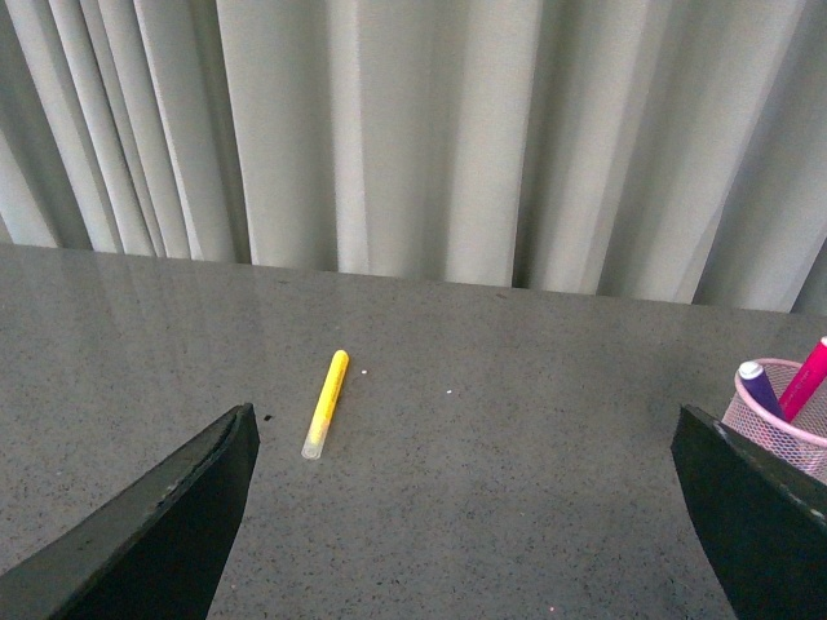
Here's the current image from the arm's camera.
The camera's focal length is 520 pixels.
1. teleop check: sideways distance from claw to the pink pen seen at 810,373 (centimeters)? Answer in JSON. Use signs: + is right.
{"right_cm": 26.3}
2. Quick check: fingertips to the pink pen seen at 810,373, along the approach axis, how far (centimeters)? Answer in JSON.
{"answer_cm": 20.5}
